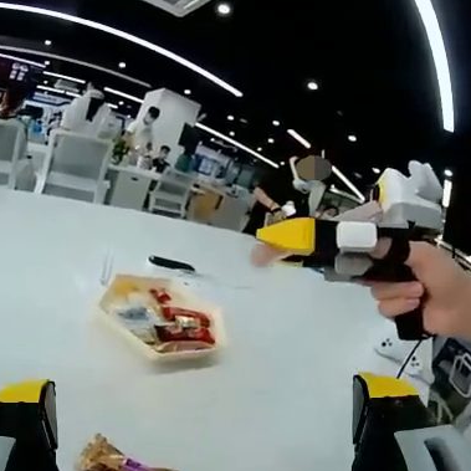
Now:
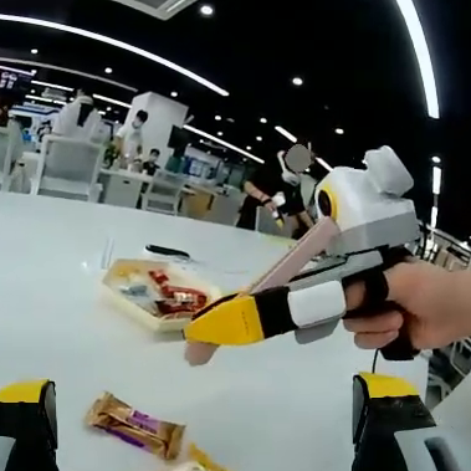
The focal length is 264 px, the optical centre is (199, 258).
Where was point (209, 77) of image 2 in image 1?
[223, 77]
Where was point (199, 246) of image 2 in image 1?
[204, 257]
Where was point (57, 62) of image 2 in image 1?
[71, 55]
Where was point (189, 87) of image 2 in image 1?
[203, 85]
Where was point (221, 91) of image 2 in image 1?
[235, 91]
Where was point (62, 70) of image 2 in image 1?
[75, 62]
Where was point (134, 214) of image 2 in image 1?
[140, 218]
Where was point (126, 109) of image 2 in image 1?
[138, 105]
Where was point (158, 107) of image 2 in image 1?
[170, 104]
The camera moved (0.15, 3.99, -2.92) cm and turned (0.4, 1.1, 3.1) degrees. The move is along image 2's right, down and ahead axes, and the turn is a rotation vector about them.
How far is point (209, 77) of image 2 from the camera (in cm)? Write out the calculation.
In image 1: (223, 77)
Lens distortion: too large to triangulate
Depth ≈ 360.0 cm
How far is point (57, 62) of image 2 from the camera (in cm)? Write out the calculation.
In image 1: (71, 55)
Lens distortion: too large to triangulate
Depth ≈ 364.3 cm
